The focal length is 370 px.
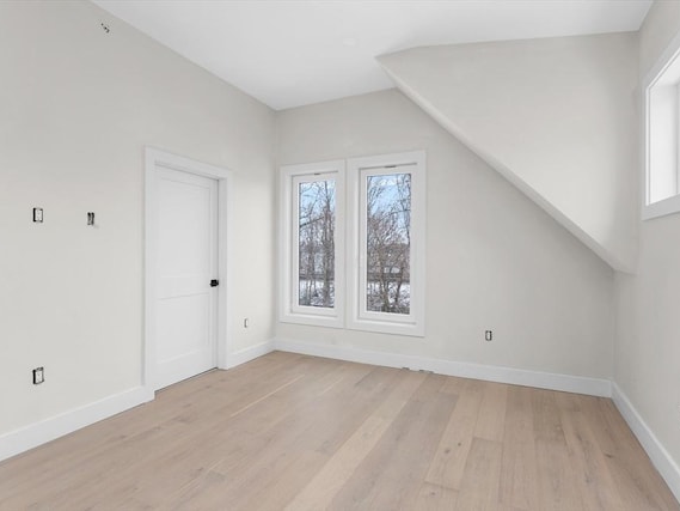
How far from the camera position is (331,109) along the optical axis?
4.36m

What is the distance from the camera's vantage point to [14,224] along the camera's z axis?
227cm

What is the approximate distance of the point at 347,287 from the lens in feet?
14.0

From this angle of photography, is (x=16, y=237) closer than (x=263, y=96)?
Yes

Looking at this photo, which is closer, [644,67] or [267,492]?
[267,492]

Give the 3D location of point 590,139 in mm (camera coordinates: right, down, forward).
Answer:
(1899, -877, 2801)

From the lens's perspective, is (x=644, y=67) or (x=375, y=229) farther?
(x=375, y=229)

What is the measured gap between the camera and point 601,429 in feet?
8.52

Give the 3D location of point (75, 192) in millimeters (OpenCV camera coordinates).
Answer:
(-1831, -439, 2597)

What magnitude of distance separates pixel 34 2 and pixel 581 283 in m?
4.54

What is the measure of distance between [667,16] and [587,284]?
78.7 inches

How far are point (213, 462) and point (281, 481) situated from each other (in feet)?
1.54

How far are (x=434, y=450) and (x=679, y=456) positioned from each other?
125 cm

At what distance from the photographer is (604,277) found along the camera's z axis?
10.6 feet

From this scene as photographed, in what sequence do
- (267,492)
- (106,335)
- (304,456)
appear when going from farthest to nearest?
1. (106,335)
2. (304,456)
3. (267,492)

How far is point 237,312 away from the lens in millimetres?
4088

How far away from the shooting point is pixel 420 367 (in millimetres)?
3862

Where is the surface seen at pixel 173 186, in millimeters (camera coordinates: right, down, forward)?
(-1540, -643, 3468)

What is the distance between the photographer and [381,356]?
160 inches

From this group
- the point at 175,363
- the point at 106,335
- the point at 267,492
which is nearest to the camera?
the point at 267,492

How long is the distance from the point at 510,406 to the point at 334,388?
4.88ft

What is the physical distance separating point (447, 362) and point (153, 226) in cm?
303

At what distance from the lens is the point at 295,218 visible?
4.73 metres
